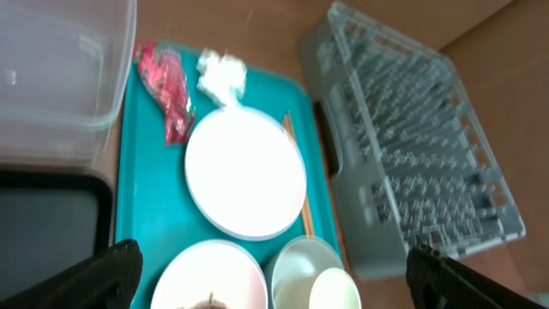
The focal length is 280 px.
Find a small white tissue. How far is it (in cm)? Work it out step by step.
Pixel: (221, 81)
Edges: (201, 74), (244, 86)
Size in pixels = √((244 - 201)² + (86 - 74)²) = 45 px
True size ≈ 6.4 cm
Depth = focal length · true size / size in pixels = 280 · 6.4 / 45 = 39.8 cm
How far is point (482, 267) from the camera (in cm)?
67.1
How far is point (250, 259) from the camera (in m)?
0.313
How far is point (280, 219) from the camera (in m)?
0.392
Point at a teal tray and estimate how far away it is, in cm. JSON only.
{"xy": [160, 219], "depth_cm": 31.7}
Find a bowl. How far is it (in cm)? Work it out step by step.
Pixel: (212, 275)
Edges: (162, 274), (262, 274)
Size in pixels = 262 - 162 = 100 px
True size ≈ 10.5 cm
Depth = focal length · true size / size in pixels = 280 · 10.5 / 100 = 29.4 cm
